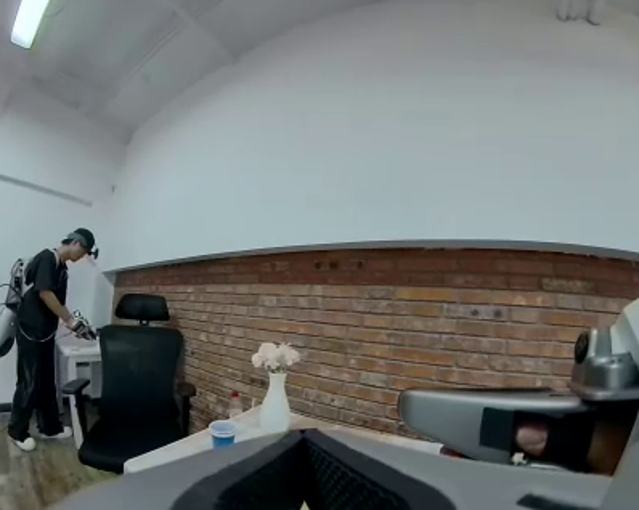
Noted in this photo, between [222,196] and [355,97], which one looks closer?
[355,97]

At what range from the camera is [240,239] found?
45.87 inches

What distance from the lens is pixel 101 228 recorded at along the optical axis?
2078mm

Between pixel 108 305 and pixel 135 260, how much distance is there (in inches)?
39.33

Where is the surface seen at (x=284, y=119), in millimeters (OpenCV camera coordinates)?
(-171, -735, 1268)

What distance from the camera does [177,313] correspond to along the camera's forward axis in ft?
4.796

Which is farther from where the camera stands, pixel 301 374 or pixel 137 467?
pixel 301 374

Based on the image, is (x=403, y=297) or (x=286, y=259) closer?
(x=403, y=297)

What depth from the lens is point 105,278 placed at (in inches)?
79.50

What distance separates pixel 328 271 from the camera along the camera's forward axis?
42.71 inches

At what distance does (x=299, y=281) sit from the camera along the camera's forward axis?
44.48 inches

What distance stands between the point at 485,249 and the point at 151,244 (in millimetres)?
1958

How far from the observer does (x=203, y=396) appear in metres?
1.187

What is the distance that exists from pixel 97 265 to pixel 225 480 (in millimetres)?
2965

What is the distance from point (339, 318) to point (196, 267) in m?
1.029

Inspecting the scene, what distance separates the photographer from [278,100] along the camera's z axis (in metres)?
1.346

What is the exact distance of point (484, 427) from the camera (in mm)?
82

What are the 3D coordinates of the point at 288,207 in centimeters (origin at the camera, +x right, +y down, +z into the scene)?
(-13.7, -21.3, 109.4)

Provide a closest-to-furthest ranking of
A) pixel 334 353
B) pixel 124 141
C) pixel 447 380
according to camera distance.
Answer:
pixel 447 380
pixel 334 353
pixel 124 141

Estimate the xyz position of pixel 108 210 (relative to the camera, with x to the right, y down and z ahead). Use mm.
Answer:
(-2269, -608, 2160)

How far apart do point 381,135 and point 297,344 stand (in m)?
0.975

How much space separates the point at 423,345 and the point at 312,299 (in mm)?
508

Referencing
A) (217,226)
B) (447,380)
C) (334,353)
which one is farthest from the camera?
(217,226)
